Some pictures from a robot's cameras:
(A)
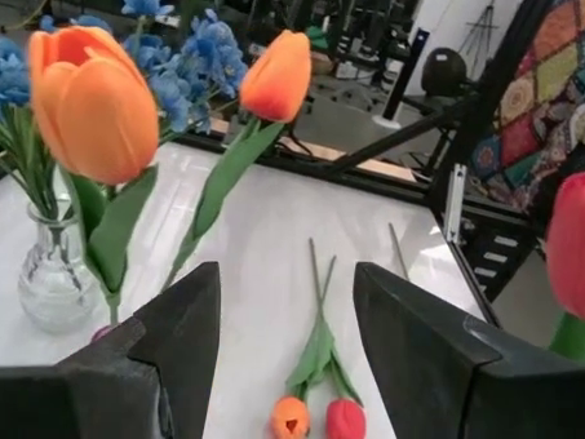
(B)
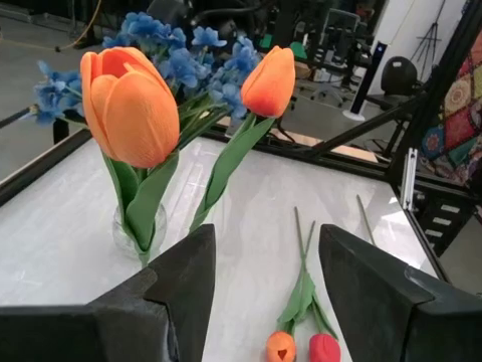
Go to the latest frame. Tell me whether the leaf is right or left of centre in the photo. left
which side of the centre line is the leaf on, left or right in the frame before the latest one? left
